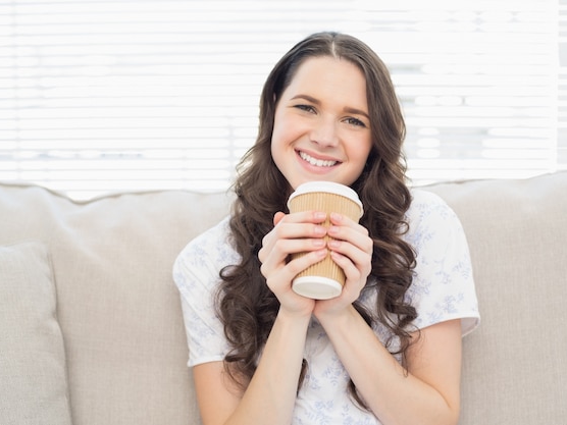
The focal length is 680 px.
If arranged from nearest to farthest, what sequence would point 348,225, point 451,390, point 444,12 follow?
point 348,225
point 451,390
point 444,12

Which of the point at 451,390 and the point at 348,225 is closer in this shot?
the point at 348,225

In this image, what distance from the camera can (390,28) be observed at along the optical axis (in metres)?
2.26

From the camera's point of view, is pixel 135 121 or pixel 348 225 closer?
pixel 348 225

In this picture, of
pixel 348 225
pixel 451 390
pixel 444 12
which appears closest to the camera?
pixel 348 225

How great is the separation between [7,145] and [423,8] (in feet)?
4.94

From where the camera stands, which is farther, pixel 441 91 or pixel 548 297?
pixel 441 91

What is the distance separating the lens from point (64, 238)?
1.57 metres

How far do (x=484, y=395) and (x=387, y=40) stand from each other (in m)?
1.28

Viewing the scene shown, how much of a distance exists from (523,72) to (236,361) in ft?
4.80

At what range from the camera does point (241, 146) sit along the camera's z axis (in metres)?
2.34

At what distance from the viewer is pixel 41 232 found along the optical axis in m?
1.59

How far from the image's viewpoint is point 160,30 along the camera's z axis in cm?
229

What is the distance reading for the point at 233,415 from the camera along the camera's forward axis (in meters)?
1.34

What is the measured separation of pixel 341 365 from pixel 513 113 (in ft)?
4.28

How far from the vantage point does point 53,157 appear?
2360 millimetres

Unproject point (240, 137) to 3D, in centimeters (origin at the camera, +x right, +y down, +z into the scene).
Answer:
(-15, -26, 233)

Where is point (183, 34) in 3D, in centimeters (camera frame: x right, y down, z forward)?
(-34, -60, 228)

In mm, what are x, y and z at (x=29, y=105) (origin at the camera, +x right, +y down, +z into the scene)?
(-880, -370, 2350)

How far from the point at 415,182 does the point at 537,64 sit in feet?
1.85

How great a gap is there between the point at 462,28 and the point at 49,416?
5.61ft

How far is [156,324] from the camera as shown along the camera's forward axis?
151cm

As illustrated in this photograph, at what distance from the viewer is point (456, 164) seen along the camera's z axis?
91.2 inches
